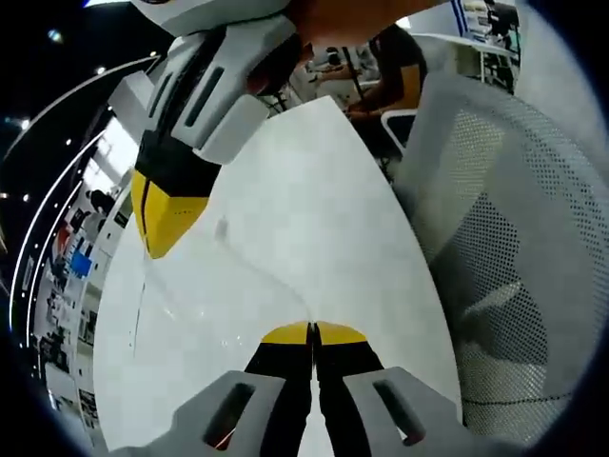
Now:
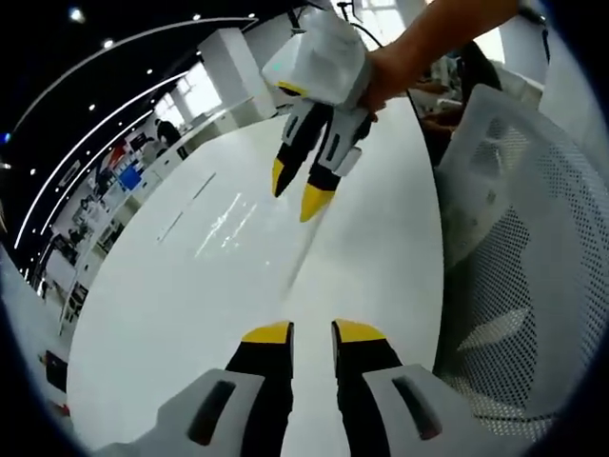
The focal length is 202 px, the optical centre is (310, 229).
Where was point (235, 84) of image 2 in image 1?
hidden
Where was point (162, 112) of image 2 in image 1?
[91, 181]
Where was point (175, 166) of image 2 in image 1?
[118, 238]
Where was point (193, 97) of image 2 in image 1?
[115, 156]
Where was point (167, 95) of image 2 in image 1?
[91, 161]
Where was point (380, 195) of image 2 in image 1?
[342, 244]
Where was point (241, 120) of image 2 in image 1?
hidden
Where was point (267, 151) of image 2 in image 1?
hidden
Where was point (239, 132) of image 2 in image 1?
hidden
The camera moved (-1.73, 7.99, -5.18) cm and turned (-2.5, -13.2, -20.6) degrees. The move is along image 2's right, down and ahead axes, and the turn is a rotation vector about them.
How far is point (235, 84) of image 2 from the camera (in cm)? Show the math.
In image 1: hidden, so can't triangulate
Estimated depth: about 354.2 cm
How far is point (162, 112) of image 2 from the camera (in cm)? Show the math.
In image 1: (91, 181)
Lens distortion: too large to triangulate
Estimated depth: about 434.8 cm
